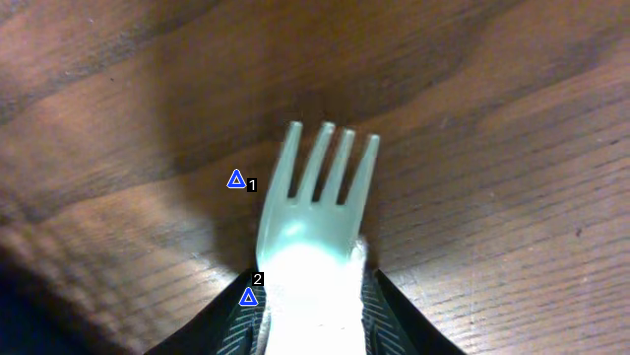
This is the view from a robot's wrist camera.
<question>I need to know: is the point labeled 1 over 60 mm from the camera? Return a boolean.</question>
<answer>True</answer>
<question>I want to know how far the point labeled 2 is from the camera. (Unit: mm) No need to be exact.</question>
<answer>It's roughly 83 mm from the lens.</answer>
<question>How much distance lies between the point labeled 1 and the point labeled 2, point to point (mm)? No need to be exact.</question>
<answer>Best guess: 31 mm.</answer>
